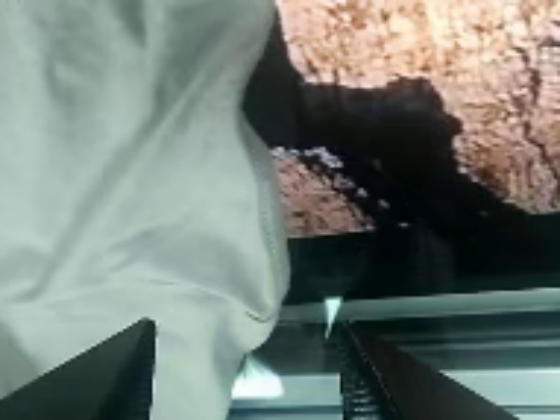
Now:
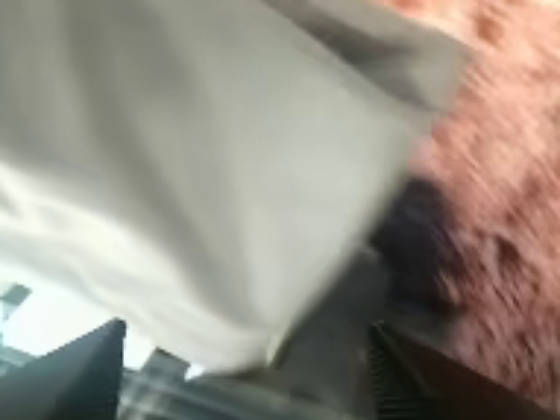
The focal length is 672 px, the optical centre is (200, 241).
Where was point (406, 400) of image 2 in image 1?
on the gripper
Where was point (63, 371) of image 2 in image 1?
on the gripper
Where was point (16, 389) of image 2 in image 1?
on the gripper
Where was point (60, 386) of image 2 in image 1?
on the gripper
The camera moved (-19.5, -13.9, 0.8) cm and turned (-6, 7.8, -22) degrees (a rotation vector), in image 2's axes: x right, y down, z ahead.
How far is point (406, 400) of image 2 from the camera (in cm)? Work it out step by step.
Match in image 1: it moves with the camera, so can't triangulate
Depth ≈ 14.3 cm
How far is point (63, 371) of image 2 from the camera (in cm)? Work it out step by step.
Match in image 1: it moves with the camera, so can't triangulate
Depth ≈ 13.2 cm
